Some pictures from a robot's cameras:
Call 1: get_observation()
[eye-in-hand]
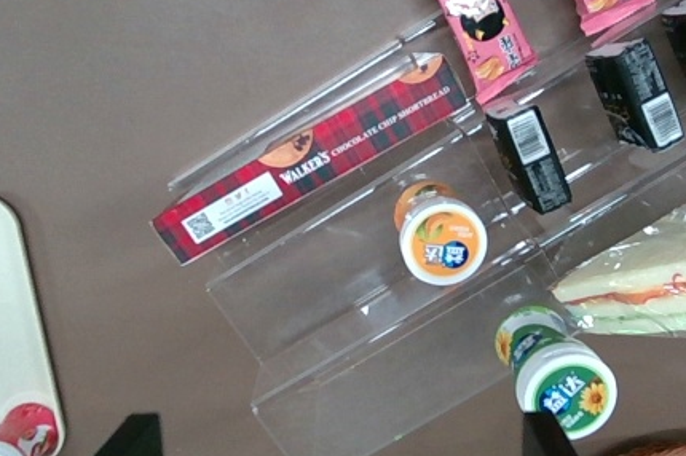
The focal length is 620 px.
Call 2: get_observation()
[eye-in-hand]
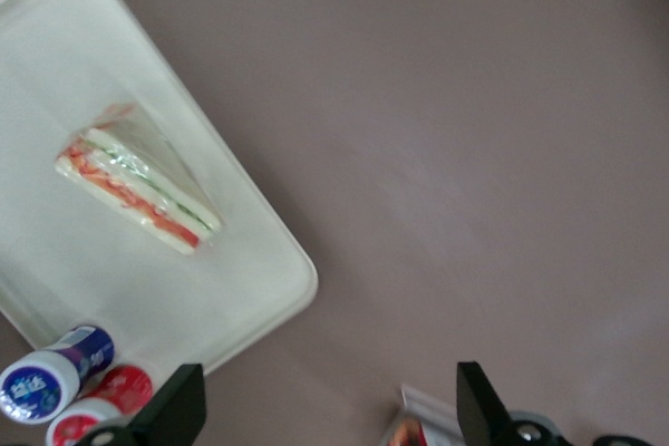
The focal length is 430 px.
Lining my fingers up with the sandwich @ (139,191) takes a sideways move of 171mm to the left.
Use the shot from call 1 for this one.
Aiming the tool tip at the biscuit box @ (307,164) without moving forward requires 48mm to the left and 46mm up.
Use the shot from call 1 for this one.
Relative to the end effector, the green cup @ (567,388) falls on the right.
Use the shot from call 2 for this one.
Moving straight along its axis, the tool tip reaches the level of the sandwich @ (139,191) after 199mm.
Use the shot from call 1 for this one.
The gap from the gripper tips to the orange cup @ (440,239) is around 240mm.
